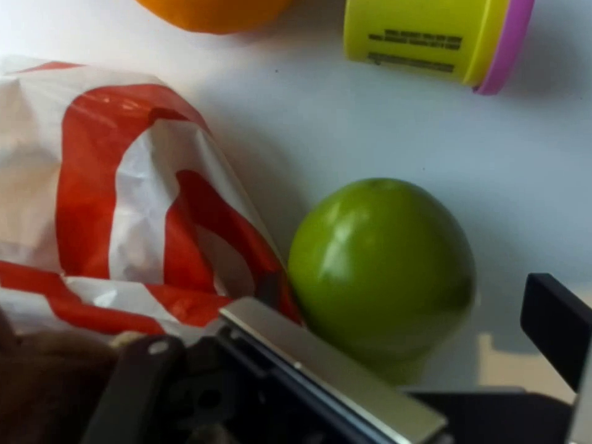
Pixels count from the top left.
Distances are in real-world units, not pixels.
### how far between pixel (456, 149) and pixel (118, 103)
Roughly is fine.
Straight line: 13 cm.

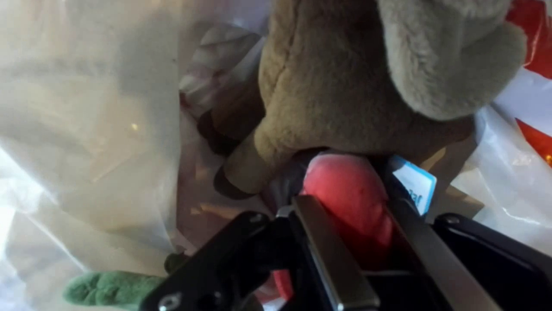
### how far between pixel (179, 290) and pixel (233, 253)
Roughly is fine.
Straight line: 2 cm.

